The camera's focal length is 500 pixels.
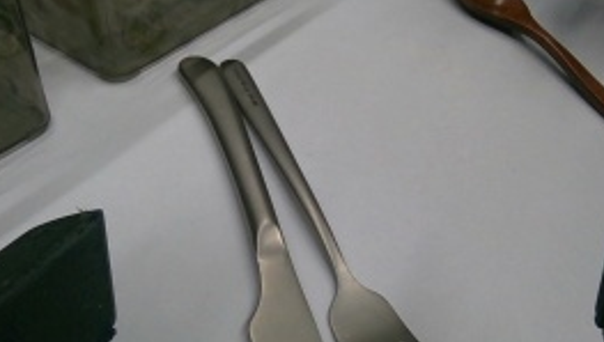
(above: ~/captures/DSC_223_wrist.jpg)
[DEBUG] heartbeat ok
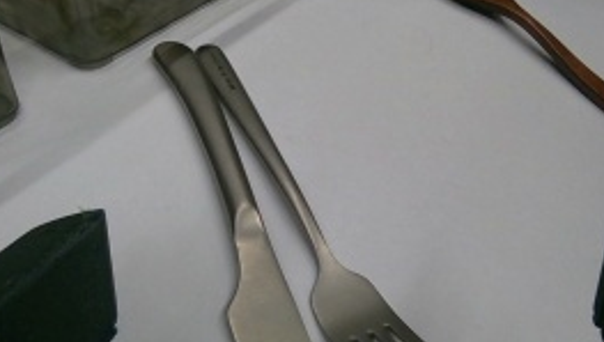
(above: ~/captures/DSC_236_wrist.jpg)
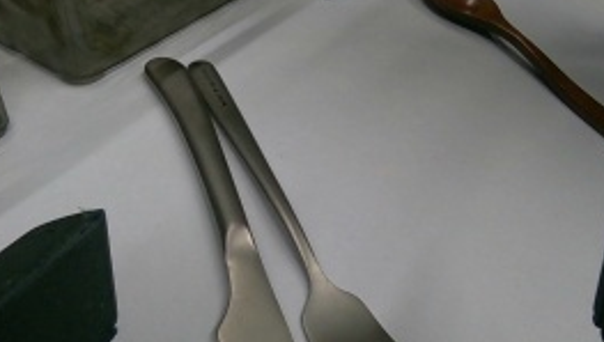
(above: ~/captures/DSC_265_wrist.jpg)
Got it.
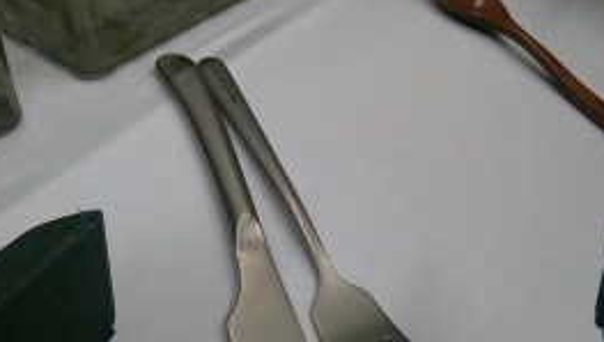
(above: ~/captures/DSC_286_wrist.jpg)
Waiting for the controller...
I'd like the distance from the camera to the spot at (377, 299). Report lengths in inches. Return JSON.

{"answer_in": 6.5}

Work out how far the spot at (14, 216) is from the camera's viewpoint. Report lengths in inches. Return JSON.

{"answer_in": 6.6}

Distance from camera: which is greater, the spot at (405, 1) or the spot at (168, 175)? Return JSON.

{"answer": "spot at (405, 1)"}

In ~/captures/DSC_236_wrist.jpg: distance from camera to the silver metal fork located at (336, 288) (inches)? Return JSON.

{"answer_in": 6.4}

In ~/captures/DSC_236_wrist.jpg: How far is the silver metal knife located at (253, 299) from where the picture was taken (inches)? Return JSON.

{"answer_in": 6.1}

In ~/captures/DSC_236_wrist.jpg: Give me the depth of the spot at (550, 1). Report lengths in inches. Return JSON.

{"answer_in": 13.3}

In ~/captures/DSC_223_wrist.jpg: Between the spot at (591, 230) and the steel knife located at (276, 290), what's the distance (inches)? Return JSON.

{"answer_in": 5.4}

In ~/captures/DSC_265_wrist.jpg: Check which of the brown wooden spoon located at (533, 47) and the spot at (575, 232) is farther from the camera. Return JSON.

{"answer": "brown wooden spoon located at (533, 47)"}

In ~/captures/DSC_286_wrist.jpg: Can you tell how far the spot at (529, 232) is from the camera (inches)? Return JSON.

{"answer_in": 7.8}

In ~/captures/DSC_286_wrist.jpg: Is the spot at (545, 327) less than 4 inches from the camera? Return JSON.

{"answer": false}

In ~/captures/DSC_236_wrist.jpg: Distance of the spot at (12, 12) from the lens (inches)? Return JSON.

{"answer_in": 8.9}

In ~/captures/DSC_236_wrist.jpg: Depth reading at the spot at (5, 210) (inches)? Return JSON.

{"answer_in": 6.6}

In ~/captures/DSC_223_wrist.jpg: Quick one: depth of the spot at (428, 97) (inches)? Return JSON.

{"answer_in": 10.1}

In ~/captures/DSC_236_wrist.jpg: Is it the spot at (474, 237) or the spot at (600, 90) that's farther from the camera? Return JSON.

{"answer": "spot at (600, 90)"}

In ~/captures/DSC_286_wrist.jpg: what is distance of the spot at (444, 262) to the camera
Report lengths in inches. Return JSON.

{"answer_in": 7.1}

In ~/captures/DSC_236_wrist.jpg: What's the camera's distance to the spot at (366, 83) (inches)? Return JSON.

{"answer_in": 9.6}

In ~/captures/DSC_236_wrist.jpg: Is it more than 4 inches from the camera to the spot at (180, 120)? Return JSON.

{"answer": true}

